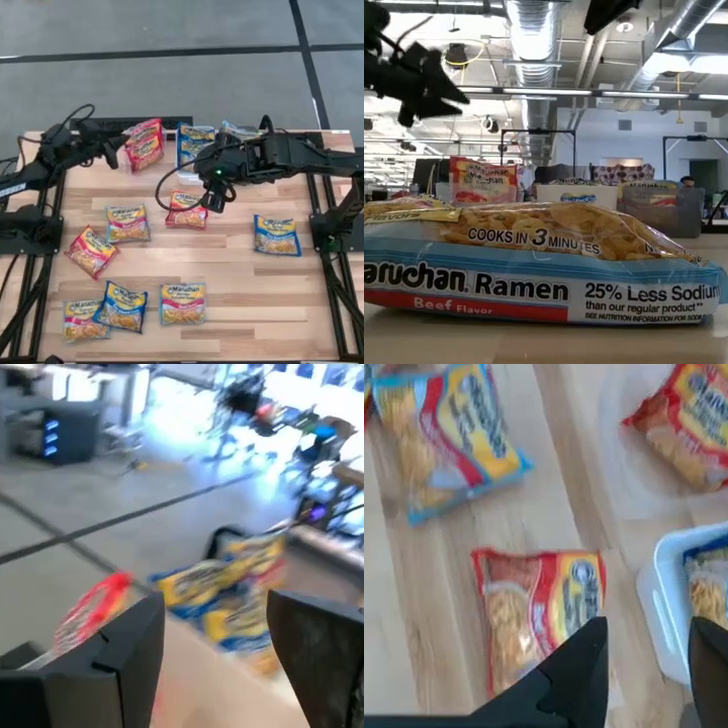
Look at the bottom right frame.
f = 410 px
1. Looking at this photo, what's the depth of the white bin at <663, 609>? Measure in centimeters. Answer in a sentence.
Relative to the camera, the white bin at <663, 609> sits at a depth of 34 cm.
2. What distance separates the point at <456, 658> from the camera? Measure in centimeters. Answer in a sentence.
From the lens, the point at <456, 658> is about 37 cm away.
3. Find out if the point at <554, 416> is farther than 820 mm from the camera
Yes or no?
No.
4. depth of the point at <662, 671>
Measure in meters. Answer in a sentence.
The point at <662, 671> is at a depth of 0.38 m.
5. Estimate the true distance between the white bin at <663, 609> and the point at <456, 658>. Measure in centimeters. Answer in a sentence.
A string stretched from the white bin at <663, 609> to the point at <456, 658> would measure 19 cm.
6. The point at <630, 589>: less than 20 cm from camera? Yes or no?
No.
